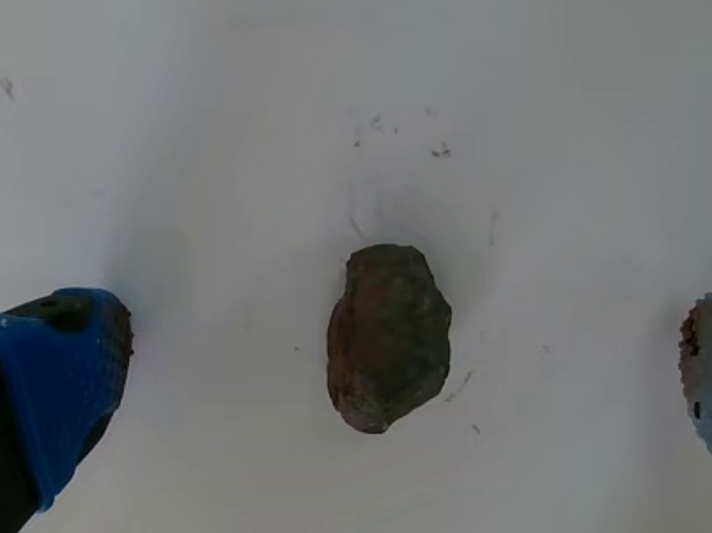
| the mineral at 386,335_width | 0.019m. |
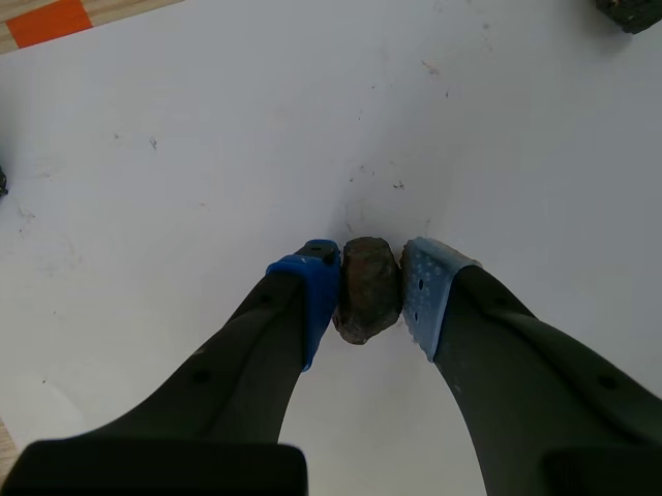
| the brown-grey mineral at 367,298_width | 0.019m. |
